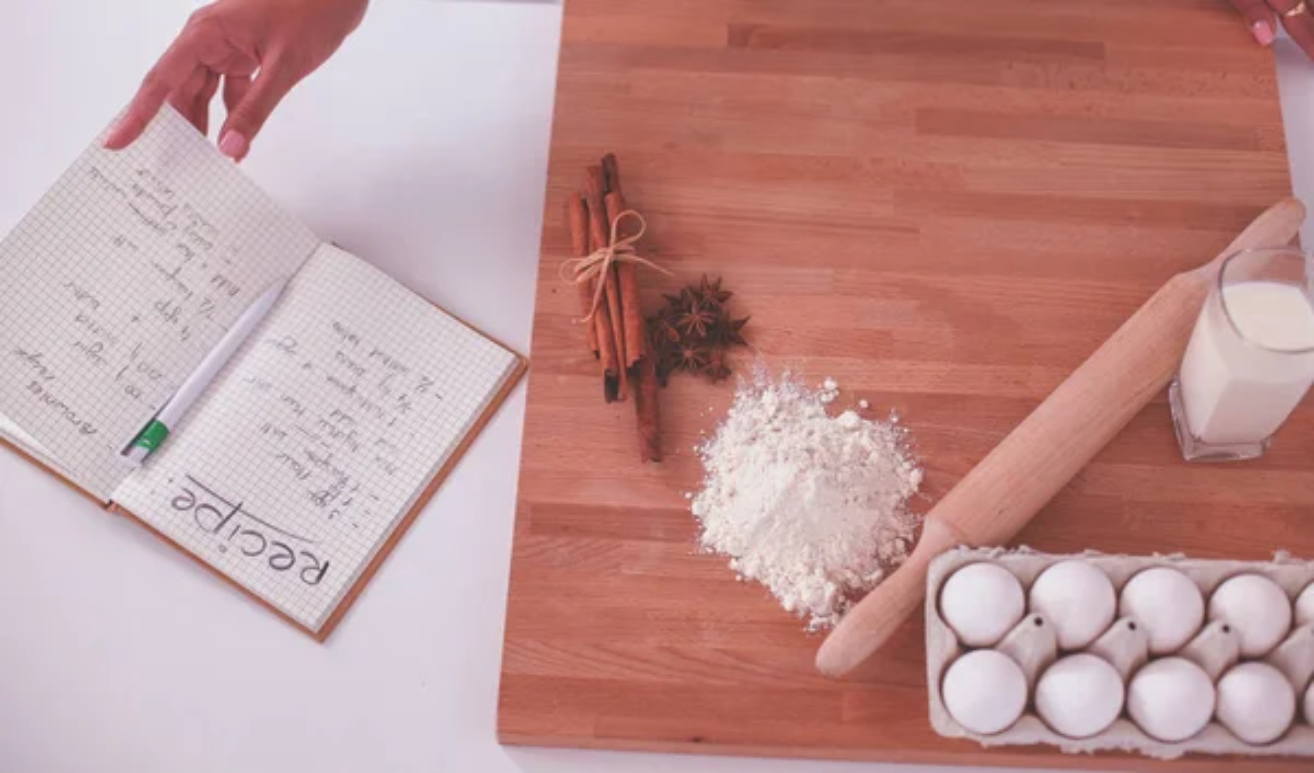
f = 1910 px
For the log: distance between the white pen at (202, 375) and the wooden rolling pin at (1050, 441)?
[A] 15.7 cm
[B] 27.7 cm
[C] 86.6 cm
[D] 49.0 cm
[D] 49.0 cm
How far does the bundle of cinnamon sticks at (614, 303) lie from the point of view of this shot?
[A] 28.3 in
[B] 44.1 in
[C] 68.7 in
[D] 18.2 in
[B] 44.1 in
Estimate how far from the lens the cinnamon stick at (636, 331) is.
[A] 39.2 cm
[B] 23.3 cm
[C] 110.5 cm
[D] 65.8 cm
[C] 110.5 cm
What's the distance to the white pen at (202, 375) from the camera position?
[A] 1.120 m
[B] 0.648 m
[A] 1.120 m
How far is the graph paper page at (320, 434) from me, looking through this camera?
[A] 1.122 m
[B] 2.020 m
[A] 1.122 m
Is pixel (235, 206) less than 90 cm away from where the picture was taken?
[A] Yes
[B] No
[B] No
